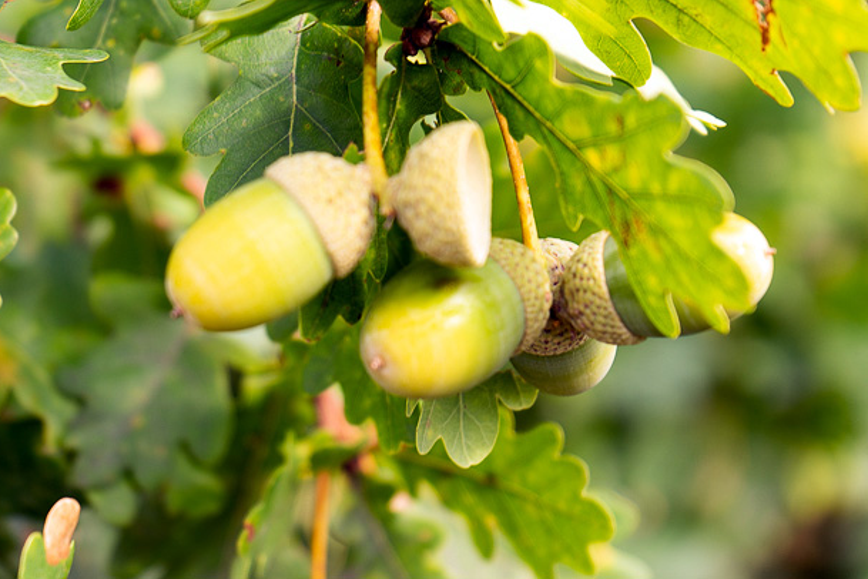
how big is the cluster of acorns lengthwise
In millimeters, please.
72
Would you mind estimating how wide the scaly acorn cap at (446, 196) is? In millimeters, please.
18
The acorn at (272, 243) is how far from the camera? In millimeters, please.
180
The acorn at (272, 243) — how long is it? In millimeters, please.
29
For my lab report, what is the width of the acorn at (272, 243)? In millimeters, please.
16
